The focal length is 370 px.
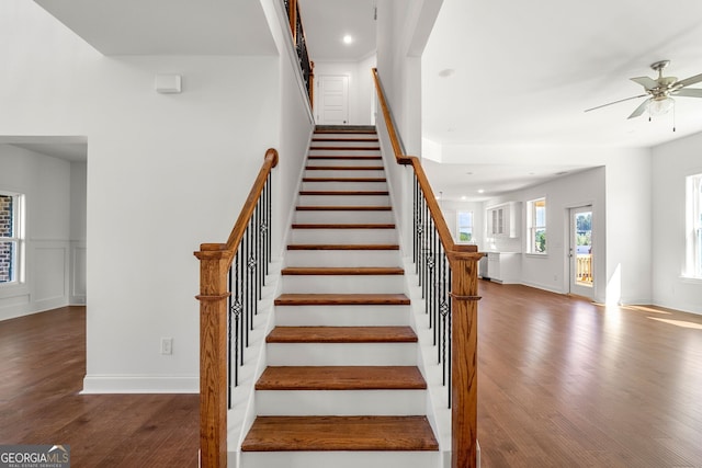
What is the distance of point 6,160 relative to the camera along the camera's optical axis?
5.76 metres

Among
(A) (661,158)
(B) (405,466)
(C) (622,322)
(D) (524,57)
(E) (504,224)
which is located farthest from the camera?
(E) (504,224)

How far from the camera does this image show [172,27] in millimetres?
2566

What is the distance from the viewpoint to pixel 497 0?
9.71ft

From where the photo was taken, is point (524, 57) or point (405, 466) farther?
point (524, 57)

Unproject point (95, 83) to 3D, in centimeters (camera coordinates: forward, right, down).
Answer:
(297, -203, -120)

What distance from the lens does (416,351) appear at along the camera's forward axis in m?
2.34

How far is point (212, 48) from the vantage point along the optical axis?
9.44 ft

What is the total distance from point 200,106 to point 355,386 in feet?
7.97

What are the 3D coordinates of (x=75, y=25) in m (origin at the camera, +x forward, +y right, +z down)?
(2.52, -1.86, -1.41)

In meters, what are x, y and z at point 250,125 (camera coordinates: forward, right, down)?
(3.00, -0.81, -0.87)

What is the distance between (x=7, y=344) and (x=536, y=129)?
795cm

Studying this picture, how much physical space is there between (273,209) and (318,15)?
574 centimetres

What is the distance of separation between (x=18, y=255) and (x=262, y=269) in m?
5.83

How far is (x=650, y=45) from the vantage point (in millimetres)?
3543

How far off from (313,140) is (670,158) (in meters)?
6.39

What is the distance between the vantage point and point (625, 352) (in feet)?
13.3

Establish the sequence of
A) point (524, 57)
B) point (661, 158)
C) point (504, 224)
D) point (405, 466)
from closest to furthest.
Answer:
point (405, 466)
point (524, 57)
point (661, 158)
point (504, 224)

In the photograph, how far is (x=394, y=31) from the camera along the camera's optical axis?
391cm

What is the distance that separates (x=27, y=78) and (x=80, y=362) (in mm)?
2633

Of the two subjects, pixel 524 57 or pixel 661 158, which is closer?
pixel 524 57

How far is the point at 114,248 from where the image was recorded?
2.96 meters

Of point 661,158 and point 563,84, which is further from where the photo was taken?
point 661,158
